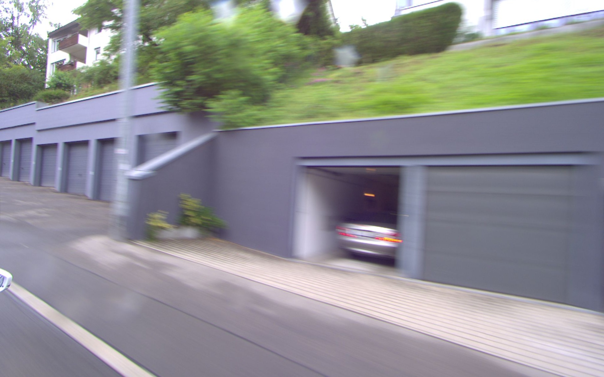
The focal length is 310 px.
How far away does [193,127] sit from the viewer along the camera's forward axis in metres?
10.1

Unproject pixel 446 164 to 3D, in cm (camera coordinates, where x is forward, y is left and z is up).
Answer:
(607, -280, 61)

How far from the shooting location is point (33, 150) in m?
16.4

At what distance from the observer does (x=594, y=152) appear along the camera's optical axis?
499cm

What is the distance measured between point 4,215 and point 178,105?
16.9 ft

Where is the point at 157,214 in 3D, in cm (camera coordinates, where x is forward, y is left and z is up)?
(705, 332, -37)

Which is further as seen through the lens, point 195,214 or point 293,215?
point 195,214

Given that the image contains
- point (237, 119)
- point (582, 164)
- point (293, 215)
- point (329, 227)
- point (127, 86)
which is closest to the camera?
point (582, 164)

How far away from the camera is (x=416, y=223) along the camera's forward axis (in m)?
6.31

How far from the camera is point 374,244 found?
7314 mm

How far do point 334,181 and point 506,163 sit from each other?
5010mm

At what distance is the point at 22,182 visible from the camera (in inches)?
685

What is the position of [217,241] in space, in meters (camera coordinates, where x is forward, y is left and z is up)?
(8.29, 2.29, -1.15)

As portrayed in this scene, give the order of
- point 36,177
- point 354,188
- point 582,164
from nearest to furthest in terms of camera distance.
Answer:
point 582,164 < point 354,188 < point 36,177

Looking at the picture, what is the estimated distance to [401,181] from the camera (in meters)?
12.6

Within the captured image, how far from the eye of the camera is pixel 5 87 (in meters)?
26.7

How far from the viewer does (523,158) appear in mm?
5461

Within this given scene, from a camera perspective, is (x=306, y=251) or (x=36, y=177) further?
(x=36, y=177)

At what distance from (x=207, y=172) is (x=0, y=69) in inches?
1478

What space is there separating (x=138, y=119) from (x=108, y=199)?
12.4ft

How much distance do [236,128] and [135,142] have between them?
5266mm

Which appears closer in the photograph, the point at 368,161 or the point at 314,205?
the point at 368,161

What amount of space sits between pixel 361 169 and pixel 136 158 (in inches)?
343
